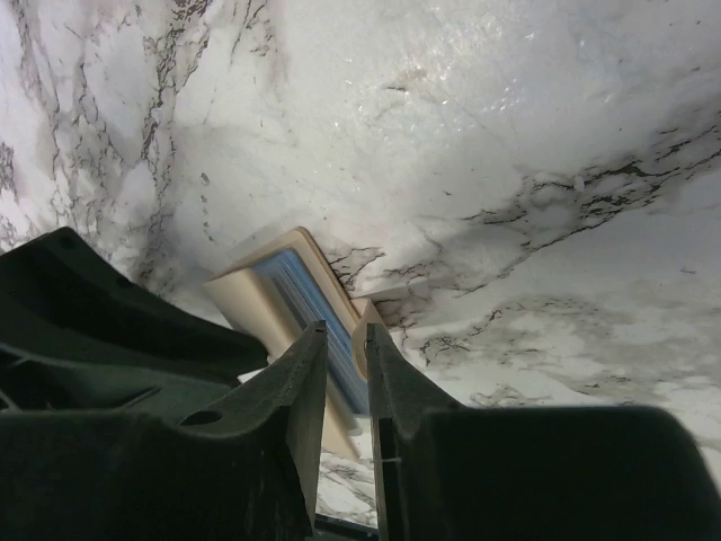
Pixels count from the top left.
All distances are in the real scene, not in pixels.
The spot at pixel (0, 364) to the spot at pixel (43, 278), how far? Reply in plain English. -> From the spot at pixel (0, 364) to the spot at pixel (43, 278) it is 4.6 cm.
Which is nearer to the camera, would you say: the spot at pixel (43, 278) or the spot at pixel (143, 166)? Reply in plain English. -> Measured from the camera, the closer of the spot at pixel (43, 278) and the spot at pixel (143, 166) is the spot at pixel (43, 278).
Need depth of the spot at pixel (43, 363) from the camera. Reply in plain English. -> The z-distance from the camera to the spot at pixel (43, 363) is 18.9 cm.
